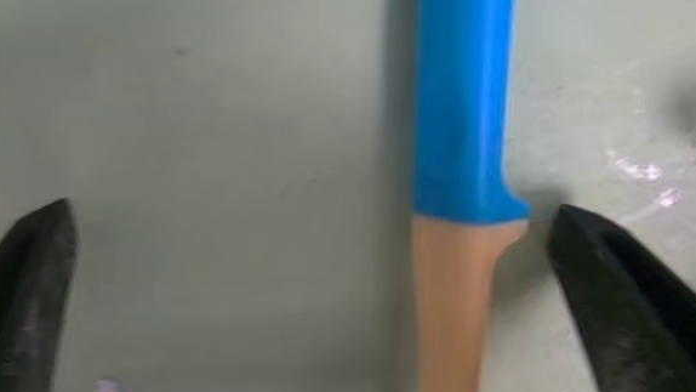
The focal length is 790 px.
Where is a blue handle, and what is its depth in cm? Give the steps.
Location: (467, 33)
Edge pixels: (417, 20), (512, 20)
Size in the image = 512 - 417 = 95 px
Actual size ≈ 1.3 cm
Depth = focal length * actual size / size in the image = 790 * 1.3 / 95 = 10.8 cm
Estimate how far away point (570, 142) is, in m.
0.12
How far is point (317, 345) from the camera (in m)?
0.13
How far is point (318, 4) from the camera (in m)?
0.12
